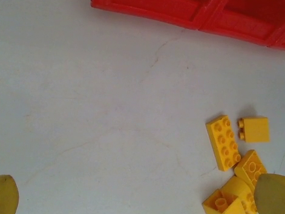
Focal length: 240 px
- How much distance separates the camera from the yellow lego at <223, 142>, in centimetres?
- 28.9 cm
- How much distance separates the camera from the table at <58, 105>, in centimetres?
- 21.4 cm
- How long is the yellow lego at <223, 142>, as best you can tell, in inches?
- 2.6 in
